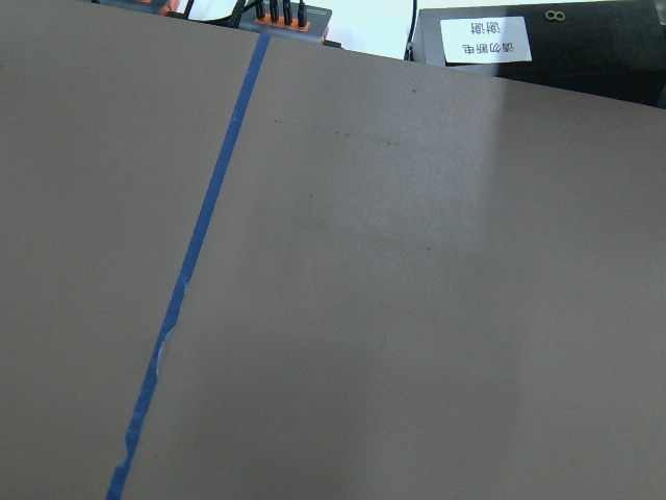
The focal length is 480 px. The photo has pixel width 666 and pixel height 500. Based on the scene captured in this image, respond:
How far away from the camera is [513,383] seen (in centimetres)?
34.1

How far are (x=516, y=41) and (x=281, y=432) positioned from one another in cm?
39.8

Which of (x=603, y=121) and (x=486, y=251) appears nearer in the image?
(x=486, y=251)

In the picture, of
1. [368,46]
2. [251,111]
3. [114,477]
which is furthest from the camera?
[368,46]

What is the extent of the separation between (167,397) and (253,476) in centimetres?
8.2

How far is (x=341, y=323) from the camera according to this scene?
1.161 feet

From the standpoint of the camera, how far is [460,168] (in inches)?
15.17

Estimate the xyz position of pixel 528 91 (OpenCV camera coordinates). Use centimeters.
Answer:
(16.2, -13.2, 40.3)

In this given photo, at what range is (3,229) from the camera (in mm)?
376

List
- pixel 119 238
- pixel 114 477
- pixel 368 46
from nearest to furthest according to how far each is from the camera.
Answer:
pixel 114 477, pixel 119 238, pixel 368 46

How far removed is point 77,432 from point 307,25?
0.427 meters

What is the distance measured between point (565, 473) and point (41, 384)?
37.2cm

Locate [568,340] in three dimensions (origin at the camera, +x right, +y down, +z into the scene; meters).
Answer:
(0.170, 0.066, 0.349)

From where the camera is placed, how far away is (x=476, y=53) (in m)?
0.445

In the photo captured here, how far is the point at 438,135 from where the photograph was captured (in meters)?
0.393

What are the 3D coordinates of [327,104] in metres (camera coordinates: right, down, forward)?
(-0.006, -0.120, 0.401)

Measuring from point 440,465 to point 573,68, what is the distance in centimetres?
36.1

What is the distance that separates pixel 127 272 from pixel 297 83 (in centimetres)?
20.5

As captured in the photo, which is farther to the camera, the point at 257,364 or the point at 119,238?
the point at 119,238

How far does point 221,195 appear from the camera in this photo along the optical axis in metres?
0.381

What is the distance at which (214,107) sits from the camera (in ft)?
1.315

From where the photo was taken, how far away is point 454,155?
388 mm

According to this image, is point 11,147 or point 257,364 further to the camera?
point 11,147
